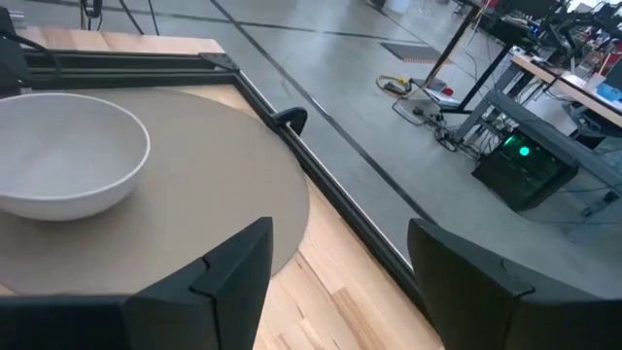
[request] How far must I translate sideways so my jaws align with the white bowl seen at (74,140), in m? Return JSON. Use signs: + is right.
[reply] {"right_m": -0.287}
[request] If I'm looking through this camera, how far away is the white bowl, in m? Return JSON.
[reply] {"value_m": 0.369}
